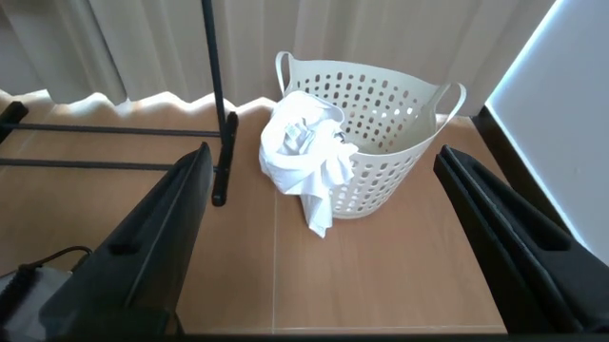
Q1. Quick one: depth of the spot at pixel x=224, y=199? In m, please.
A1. Approx. 0.915 m.

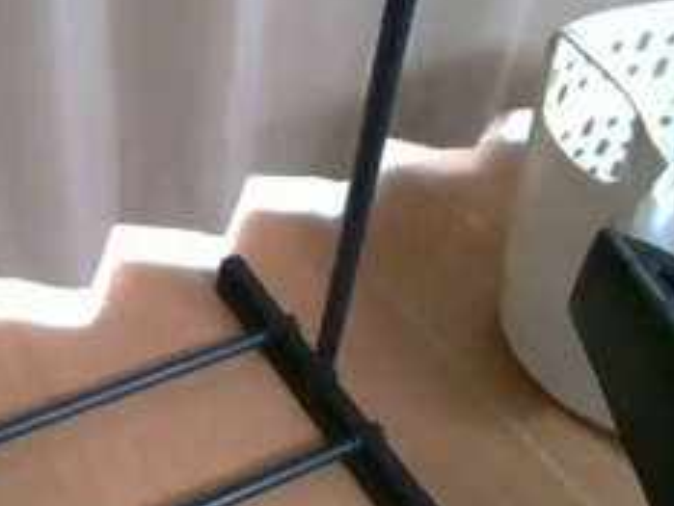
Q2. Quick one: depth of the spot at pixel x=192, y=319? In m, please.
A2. Approx. 1.073 m.

